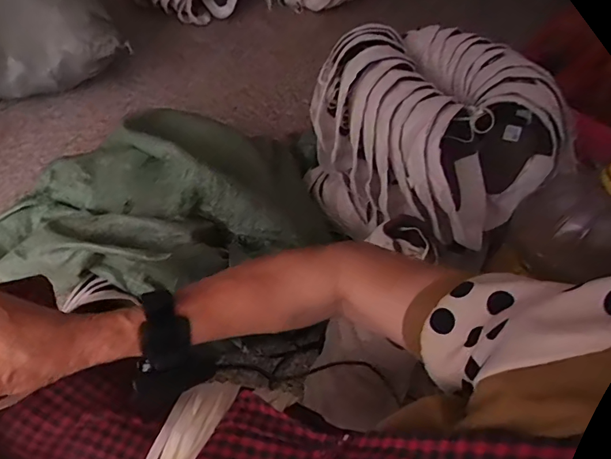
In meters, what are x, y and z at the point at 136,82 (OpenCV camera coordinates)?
(-0.481, -0.418, 1.303)

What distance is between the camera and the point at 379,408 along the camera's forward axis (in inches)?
27.36

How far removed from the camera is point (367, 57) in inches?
33.40

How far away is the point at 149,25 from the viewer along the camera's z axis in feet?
4.980

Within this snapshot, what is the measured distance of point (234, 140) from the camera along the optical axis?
38.03 inches

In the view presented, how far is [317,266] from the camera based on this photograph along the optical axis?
378mm

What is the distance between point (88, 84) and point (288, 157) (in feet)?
2.168

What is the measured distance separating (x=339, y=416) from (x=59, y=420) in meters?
0.453

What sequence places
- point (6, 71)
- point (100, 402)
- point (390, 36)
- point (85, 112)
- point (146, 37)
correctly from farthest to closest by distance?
point (146, 37) > point (85, 112) > point (6, 71) > point (390, 36) > point (100, 402)

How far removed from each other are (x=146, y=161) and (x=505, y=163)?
26.72 inches

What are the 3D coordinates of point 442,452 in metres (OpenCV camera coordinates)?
(0.069, 0.113, 0.232)

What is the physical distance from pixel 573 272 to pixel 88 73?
121.4 centimetres

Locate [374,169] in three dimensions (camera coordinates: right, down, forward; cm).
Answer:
(12.0, -10.5, 80.0)

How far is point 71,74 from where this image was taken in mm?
1210

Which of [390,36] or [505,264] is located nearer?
[505,264]

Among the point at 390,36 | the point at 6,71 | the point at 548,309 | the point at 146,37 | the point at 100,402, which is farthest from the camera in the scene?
the point at 146,37

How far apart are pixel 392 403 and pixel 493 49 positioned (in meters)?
0.671

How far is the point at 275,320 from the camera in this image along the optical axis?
0.381 meters

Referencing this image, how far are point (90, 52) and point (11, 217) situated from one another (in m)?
0.513

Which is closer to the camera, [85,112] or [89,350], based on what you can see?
[89,350]

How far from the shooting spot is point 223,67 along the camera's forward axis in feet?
4.560

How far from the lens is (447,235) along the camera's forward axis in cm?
77.3
